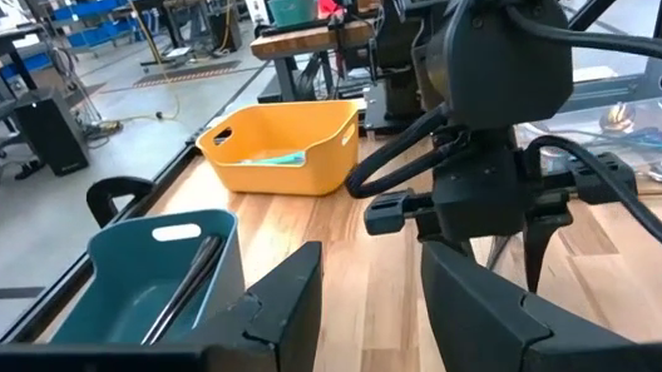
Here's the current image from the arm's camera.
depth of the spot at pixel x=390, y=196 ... 0.325 m
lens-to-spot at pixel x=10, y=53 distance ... 3.544 m
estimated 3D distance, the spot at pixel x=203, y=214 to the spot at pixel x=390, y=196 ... 0.178 m
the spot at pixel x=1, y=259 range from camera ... 2.229 m
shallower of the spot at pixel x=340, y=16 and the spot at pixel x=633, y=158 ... The spot at pixel x=633, y=158
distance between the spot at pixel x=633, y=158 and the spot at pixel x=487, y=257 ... 0.227 m
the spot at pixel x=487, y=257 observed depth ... 0.373 m
